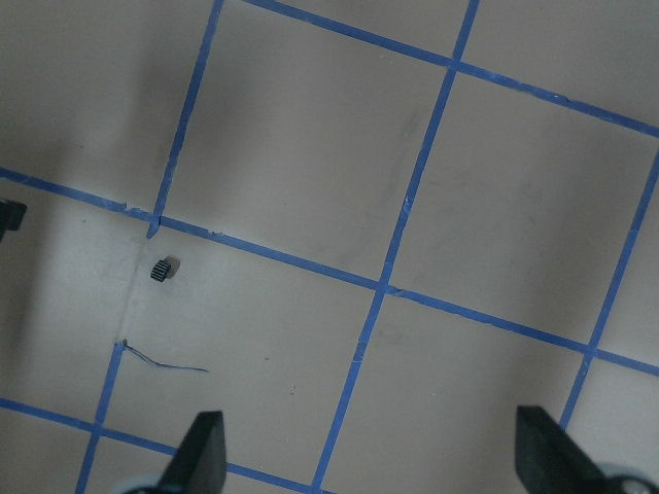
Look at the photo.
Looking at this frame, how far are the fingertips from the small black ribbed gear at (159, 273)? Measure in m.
Approx. 0.387 meters

